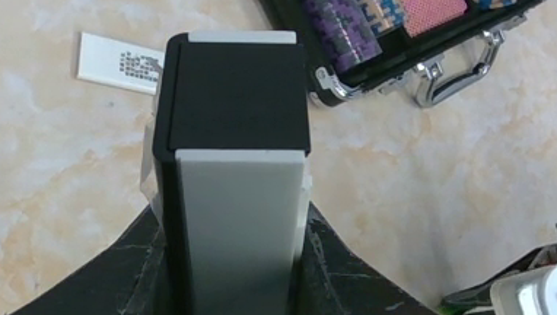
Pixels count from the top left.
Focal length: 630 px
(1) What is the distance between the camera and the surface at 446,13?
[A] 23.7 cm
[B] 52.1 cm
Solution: B
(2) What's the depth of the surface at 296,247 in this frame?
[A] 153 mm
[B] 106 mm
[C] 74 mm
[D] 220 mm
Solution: B
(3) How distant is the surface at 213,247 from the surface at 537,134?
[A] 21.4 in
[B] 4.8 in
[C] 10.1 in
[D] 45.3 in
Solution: A
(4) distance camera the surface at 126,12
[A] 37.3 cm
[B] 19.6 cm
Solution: A
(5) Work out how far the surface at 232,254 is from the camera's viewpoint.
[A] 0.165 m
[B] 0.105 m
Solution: B
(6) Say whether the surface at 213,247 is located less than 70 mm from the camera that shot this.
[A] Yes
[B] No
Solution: B
